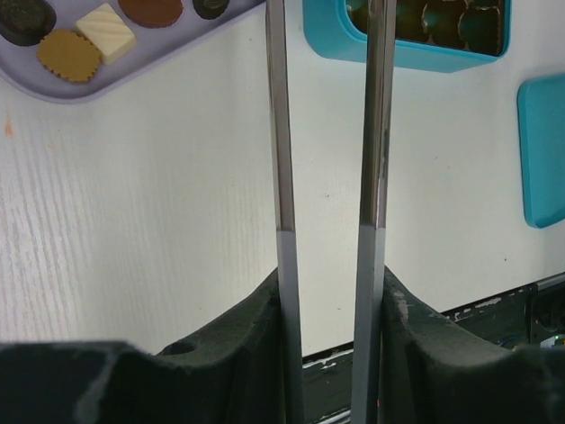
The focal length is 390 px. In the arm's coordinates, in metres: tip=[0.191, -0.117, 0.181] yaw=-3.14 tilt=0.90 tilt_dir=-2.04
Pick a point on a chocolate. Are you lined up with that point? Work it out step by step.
Chocolate: at (22, 18)
Where the gripper would land, going straight down: (221, 221)
Offset right in the picture ~ -0.110 m
Offset up in the picture ~ 0.120 m
Picture right, in the arm's axes = (cos(yaw), sin(yaw)) = (cos(-3.14), sin(-3.14)) = (-1.000, -0.002)
Picture up, in the arm's axes = (-sin(yaw), cos(yaw)) = (0.002, -1.000)
Move = offset right * picture right + offset up * picture up = -0.110 * (-1.000, -0.002) + 0.120 * (0.002, -1.000) = (0.110, -0.120) m
Goal = tip + move = (0.191, -0.117) + (0.110, -0.120) = (0.301, -0.237) m
Length of the move = sqrt(0.110**2 + (-0.120)**2) = 0.163 m
Lined up (within 0.02 m)? 0.163 >= 0.02, so no
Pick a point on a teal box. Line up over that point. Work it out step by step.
Teal box: at (335, 38)
Where the gripper would land, going straight down: (221, 221)
Offset right in the picture ~ 0.079 m
Offset up in the picture ~ 0.137 m
Picture right, in the arm's axes = (cos(yaw), sin(yaw)) = (cos(-3.14), sin(-3.14)) = (-1.000, -0.002)
Picture up, in the arm's axes = (-sin(yaw), cos(yaw)) = (0.002, -1.000)
Move = offset right * picture right + offset up * picture up = 0.079 * (-1.000, -0.002) + 0.137 * (0.002, -1.000) = (-0.079, -0.137) m
Goal = tip + move = (0.191, -0.117) + (-0.079, -0.137) = (0.112, -0.254) m
Length of the move = sqrt((-0.079)**2 + (-0.137)**2) = 0.158 m
Lined up before moving (within 0.02 m)? 0.158 >= 0.02, so no
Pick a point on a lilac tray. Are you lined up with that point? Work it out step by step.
Lilac tray: at (12, 58)
Where the gripper would land, going straight down: (221, 221)
Offset right in the picture ~ -0.118 m
Offset up in the picture ~ 0.101 m
Picture right, in the arm's axes = (cos(yaw), sin(yaw)) = (cos(-3.14), sin(-3.14)) = (-1.000, -0.002)
Picture up, in the arm's axes = (-sin(yaw), cos(yaw)) = (0.002, -1.000)
Move = offset right * picture right + offset up * picture up = -0.118 * (-1.000, -0.002) + 0.101 * (0.002, -1.000) = (0.118, -0.101) m
Goal = tip + move = (0.191, -0.117) + (0.118, -0.101) = (0.309, -0.218) m
Length of the move = sqrt(0.118**2 + (-0.101)**2) = 0.155 m
Lined up (within 0.02 m)? 0.155 >= 0.02, so no
